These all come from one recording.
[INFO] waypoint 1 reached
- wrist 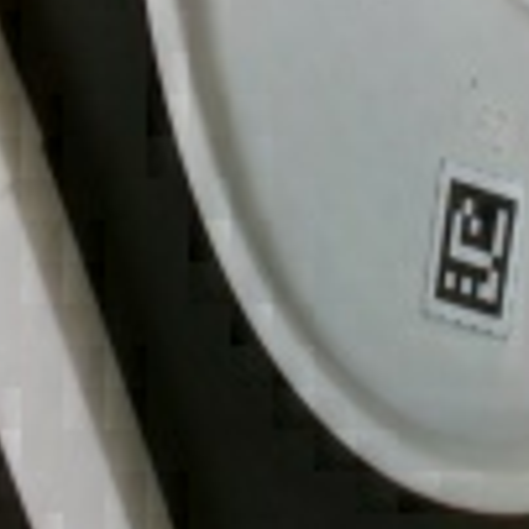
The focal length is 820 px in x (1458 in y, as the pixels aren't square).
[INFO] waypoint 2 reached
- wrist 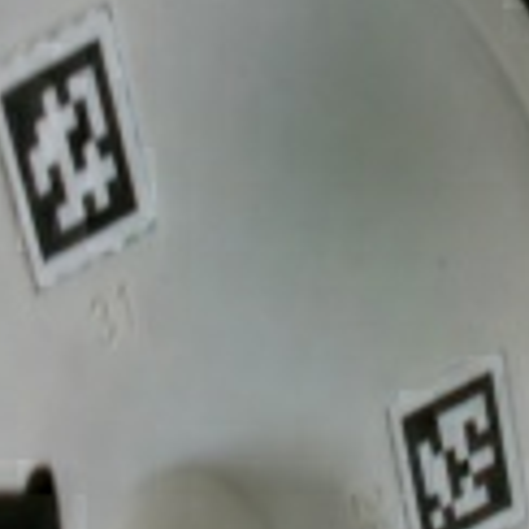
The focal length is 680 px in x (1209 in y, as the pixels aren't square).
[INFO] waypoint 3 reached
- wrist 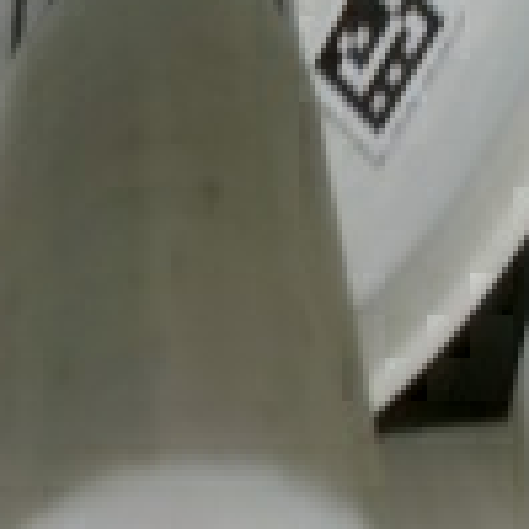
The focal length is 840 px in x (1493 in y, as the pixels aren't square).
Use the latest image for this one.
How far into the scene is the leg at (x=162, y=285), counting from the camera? 73 millimetres
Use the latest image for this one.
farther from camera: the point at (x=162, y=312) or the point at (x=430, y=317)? The point at (x=430, y=317)
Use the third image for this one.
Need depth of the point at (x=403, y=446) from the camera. 234 millimetres
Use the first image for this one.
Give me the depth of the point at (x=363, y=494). 238 millimetres
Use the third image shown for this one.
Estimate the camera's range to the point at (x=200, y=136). 81 millimetres
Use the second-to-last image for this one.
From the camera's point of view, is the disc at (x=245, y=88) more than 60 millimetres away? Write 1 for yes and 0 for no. 1
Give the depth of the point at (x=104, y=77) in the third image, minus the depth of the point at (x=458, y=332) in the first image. -146 millimetres
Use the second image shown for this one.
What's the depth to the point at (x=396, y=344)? 141 millimetres
